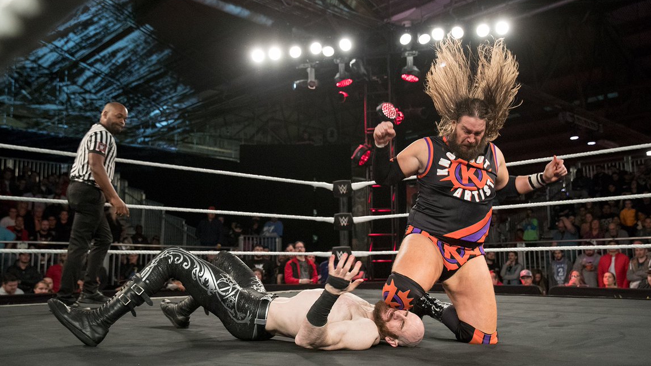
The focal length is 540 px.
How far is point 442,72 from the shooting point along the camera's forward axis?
2.29m

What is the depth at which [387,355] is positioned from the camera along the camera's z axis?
5.68 ft

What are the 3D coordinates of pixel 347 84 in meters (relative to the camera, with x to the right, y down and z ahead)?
(0.28, -1.26, 6.88)

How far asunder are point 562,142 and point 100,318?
11589 millimetres

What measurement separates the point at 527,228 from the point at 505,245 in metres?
0.55

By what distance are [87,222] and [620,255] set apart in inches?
196

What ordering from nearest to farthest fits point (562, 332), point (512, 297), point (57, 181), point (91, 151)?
point (562, 332), point (91, 151), point (512, 297), point (57, 181)

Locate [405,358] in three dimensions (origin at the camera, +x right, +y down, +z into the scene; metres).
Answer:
(0.25, 0.55, 1.66)

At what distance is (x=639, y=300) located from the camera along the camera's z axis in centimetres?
326

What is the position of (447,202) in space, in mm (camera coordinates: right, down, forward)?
(484, 77, 2123)

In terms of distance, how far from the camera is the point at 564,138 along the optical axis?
11.5 meters

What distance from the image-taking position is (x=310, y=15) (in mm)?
6990

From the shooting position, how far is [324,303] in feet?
5.44

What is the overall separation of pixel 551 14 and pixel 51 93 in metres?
8.05

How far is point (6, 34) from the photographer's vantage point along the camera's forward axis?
28 cm

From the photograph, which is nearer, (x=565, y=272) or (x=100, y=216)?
(x=100, y=216)

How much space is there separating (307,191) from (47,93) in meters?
4.93

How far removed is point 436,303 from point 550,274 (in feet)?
15.8

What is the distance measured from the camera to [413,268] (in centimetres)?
203

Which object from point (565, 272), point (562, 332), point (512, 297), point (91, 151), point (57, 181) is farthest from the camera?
point (57, 181)

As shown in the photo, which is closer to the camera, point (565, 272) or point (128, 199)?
point (565, 272)

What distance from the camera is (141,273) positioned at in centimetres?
193

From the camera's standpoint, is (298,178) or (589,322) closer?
(589,322)
